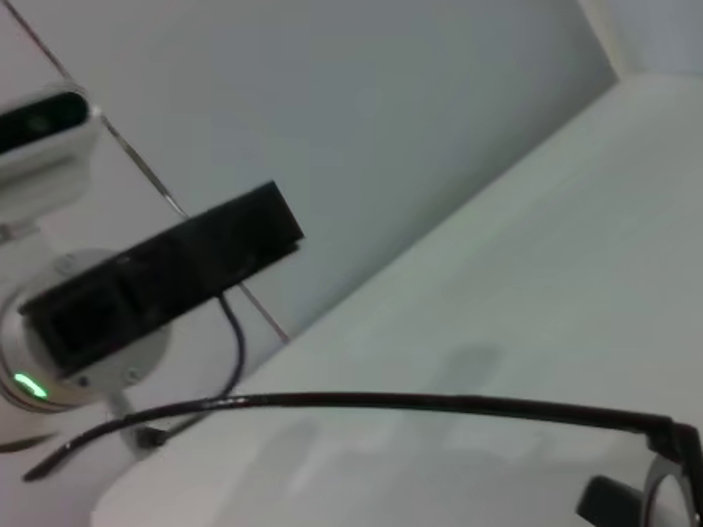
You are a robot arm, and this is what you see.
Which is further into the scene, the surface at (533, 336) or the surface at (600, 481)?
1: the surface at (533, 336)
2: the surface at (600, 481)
1
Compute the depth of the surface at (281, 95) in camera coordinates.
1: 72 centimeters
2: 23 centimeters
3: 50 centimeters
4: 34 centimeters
1
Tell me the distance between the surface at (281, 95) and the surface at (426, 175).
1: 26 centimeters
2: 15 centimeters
2
